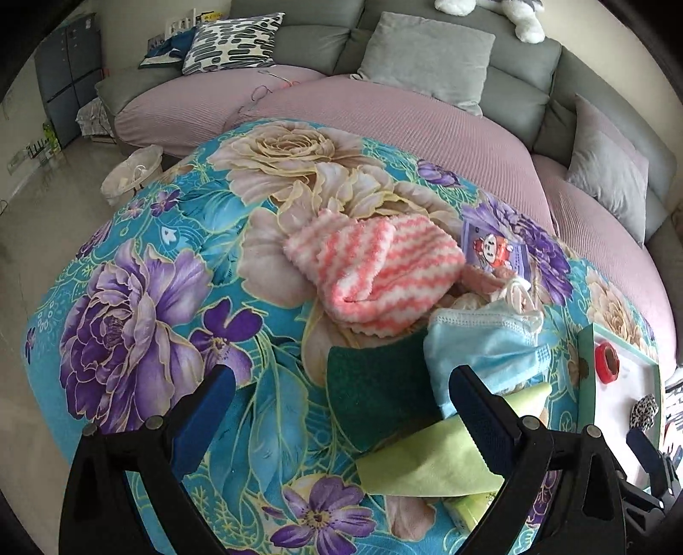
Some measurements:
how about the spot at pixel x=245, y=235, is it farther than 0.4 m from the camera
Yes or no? no
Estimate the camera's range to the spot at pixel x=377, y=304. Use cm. It's roughly 20.0 cm from the lens.
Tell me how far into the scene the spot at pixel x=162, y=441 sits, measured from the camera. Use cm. It's 5.7 cm away.
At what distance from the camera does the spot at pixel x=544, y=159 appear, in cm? 61.0 cm, roughly.
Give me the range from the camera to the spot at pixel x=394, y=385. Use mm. The depth is 165 mm.
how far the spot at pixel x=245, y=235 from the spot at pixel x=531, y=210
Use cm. Looks like 48.5 cm.
